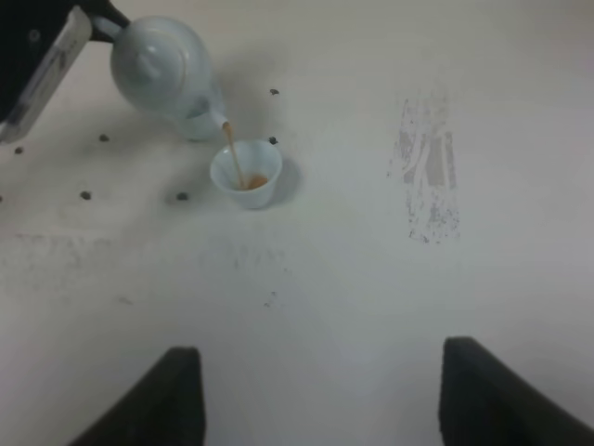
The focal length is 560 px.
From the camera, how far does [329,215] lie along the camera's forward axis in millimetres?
469

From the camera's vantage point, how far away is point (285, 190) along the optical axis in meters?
0.49

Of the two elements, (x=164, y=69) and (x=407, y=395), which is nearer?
(x=407, y=395)

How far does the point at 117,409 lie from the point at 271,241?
0.35 metres

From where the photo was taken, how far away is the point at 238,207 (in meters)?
0.48

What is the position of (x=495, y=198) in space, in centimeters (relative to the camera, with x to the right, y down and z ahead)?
(16.1, -2.1, 46.8)

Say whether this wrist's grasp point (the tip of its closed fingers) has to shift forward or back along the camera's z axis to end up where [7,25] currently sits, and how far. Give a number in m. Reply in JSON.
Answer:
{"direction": "forward", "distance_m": 0.177}

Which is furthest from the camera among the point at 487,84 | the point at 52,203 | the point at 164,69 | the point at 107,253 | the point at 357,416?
the point at 487,84

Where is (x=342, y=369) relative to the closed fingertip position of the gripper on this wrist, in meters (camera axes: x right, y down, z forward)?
(0.027, 0.069, 0.266)

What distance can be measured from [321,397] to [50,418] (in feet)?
0.99

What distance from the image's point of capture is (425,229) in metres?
0.45

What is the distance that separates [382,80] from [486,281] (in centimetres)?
24.4

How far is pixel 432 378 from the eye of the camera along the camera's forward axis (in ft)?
1.24

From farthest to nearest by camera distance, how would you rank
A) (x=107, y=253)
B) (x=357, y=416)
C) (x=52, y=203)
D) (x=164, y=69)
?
1. (x=52, y=203)
2. (x=107, y=253)
3. (x=164, y=69)
4. (x=357, y=416)

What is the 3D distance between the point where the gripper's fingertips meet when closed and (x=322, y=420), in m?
0.26

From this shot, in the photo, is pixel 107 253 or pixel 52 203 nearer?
pixel 107 253

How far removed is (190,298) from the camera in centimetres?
42.9

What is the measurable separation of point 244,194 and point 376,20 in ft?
1.00

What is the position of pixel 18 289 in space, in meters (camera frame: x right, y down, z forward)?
(-0.219, 0.051, 0.445)

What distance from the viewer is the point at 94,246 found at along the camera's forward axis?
0.47m

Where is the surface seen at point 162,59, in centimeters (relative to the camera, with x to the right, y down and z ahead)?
(-9.7, -11.7, 40.6)

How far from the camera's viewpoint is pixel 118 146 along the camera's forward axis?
53.6cm

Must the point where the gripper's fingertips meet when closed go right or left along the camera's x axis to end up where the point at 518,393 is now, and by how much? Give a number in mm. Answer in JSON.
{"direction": "right", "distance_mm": 39}

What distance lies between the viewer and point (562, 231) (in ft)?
1.46

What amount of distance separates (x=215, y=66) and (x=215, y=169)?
0.631 ft

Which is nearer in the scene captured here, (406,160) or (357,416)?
(357,416)

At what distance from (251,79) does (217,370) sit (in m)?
0.32
